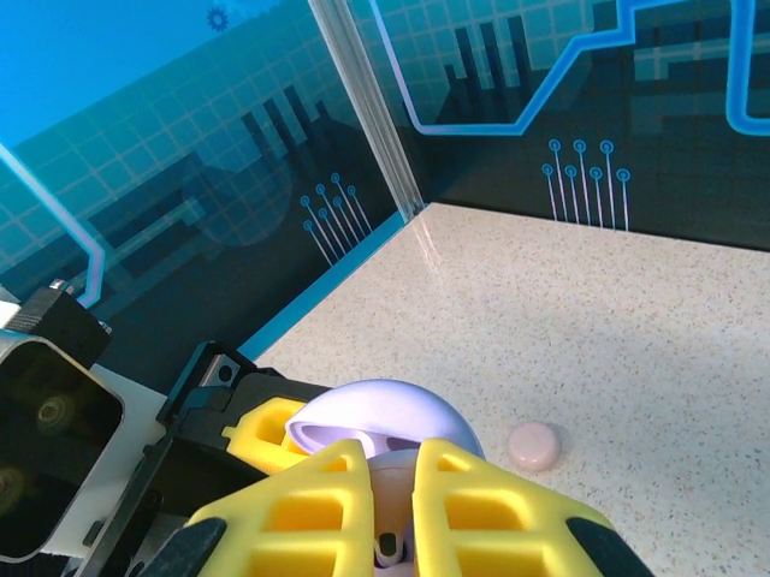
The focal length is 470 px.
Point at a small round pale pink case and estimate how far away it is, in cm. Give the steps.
Pixel: (535, 446)
Edges: (508, 447), (561, 447)
Size in pixels = 561 - 508 = 53 px
True size ≈ 4.8 cm
Depth = focal length · true size / size in pixels = 470 · 4.8 / 53 = 42.6 cm
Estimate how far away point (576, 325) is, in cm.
55.9
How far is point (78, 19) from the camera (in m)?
0.569
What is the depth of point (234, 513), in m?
0.065
